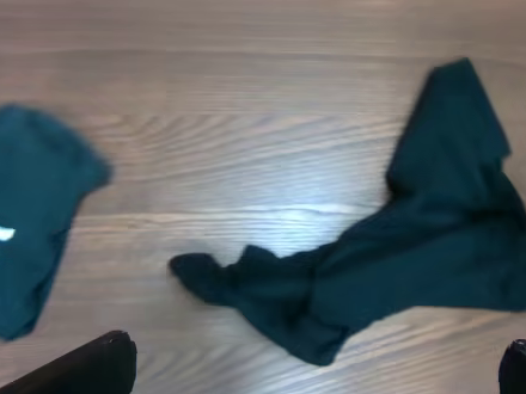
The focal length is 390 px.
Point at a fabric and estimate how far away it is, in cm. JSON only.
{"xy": [20, 168], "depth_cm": 40.3}
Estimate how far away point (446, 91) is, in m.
0.541
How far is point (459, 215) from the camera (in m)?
0.512
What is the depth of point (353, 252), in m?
0.480
